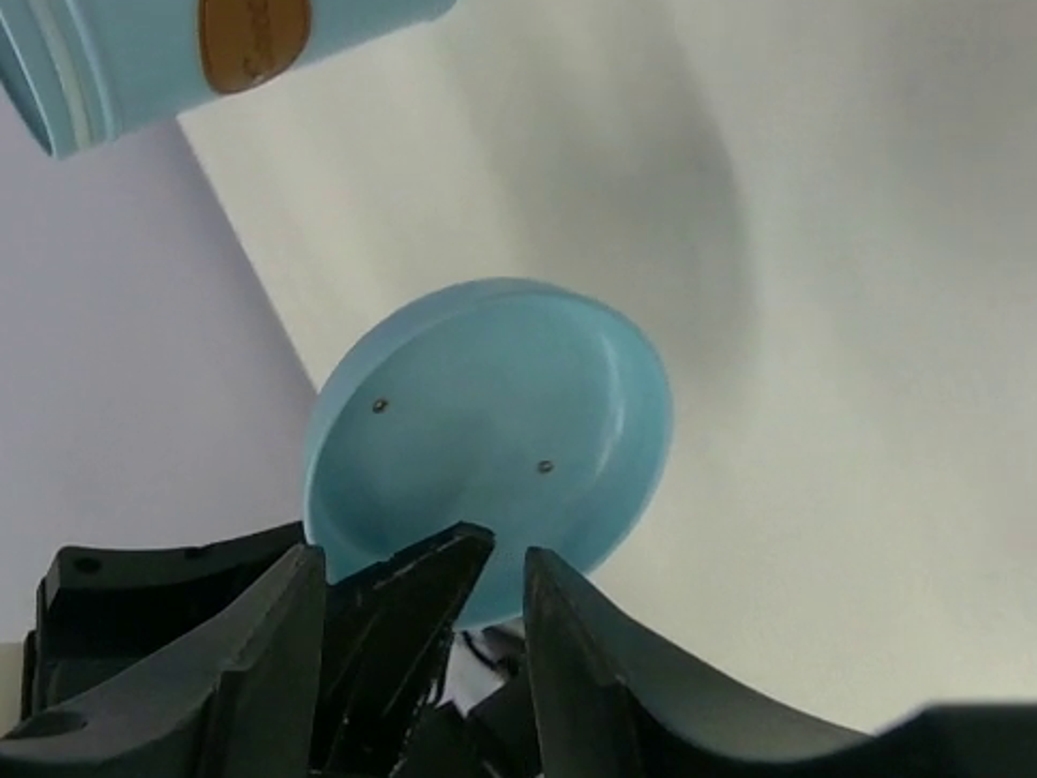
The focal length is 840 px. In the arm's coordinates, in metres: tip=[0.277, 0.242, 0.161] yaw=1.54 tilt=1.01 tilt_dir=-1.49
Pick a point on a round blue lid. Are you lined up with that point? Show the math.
Round blue lid: at (502, 406)
Where the gripper would land if it went straight down: (957, 257)
Gap right in the picture: about -0.054 m
Gap up in the picture: about -0.054 m
Picture right, in the arm's axes = (cos(yaw), sin(yaw)) = (cos(1.54), sin(1.54)) = (0.031, 1.000)
Picture up, in the arm's axes = (-sin(yaw), cos(yaw)) = (-1.000, 0.031)
Move = gap right * picture right + gap up * picture up = -0.054 * (0.031, 1.000) + (-0.054) * (-1.000, 0.031) = (0.052, -0.056) m
New position = tip + move = (0.277, 0.242) + (0.052, -0.056) = (0.329, 0.186) m
Distance to move = sqrt(0.052^2 + (-0.056)^2) = 0.076 m
Lined up (within 0.02 m)? 0.076 >= 0.02, so no
